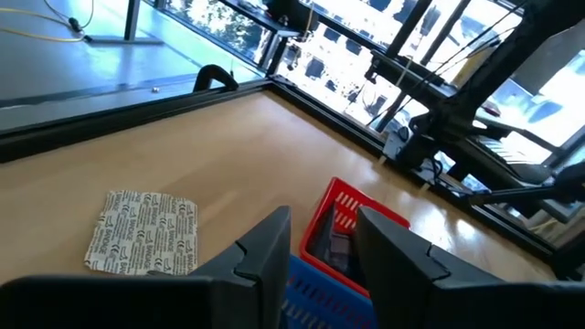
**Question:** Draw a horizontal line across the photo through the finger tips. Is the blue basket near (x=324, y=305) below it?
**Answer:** Yes.

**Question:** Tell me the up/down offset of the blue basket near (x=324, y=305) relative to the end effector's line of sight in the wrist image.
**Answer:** 13.3 cm down relative to the gripper axis.

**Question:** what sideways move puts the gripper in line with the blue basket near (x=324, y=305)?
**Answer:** Around 1.3 cm to the right.

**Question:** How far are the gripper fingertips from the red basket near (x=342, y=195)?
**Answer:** Looks like 27.0 cm.

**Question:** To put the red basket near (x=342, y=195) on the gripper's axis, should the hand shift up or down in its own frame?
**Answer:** Move down.

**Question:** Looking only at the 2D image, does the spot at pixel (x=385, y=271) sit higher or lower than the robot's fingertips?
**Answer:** The spot at pixel (x=385, y=271) is lower in the 2D image.

